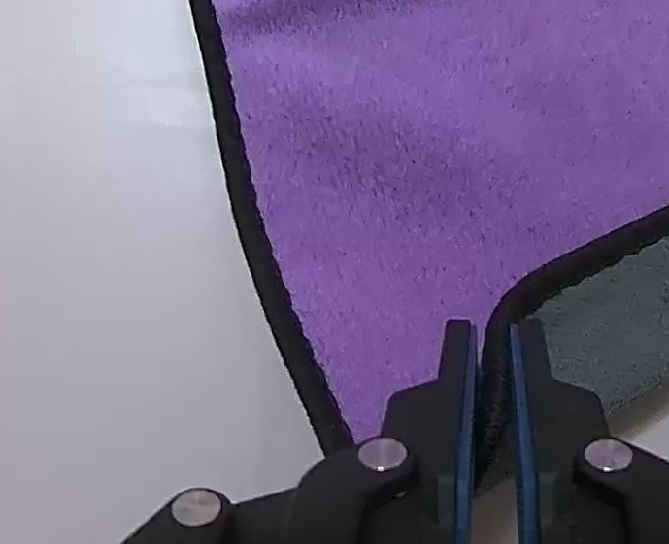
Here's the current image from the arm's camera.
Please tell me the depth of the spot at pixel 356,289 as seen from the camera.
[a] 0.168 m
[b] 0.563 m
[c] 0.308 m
[a] 0.168 m
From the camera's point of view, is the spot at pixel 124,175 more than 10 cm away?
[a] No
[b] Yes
[b] Yes
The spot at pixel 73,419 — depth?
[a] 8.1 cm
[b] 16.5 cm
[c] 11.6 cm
[b] 16.5 cm
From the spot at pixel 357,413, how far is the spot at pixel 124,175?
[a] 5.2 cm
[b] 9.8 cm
[b] 9.8 cm
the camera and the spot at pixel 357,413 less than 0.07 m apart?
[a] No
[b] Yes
[a] No
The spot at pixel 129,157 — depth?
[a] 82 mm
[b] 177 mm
[b] 177 mm
